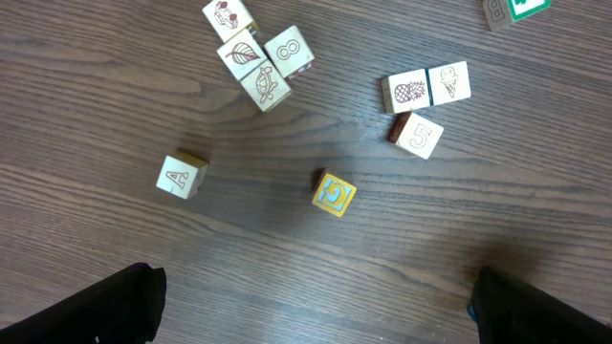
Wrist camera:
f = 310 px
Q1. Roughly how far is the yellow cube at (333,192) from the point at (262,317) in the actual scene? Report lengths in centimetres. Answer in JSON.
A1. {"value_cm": 16.1}

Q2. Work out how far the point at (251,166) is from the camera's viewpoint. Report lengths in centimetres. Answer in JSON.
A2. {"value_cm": 29.4}

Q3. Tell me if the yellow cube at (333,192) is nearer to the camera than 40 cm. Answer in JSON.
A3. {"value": true}

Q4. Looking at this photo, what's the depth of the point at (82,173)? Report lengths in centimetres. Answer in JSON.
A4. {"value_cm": 30.0}

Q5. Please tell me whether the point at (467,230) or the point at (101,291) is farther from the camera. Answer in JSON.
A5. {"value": "point at (467,230)"}

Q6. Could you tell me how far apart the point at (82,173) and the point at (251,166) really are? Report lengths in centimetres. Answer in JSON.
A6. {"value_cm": 16.6}

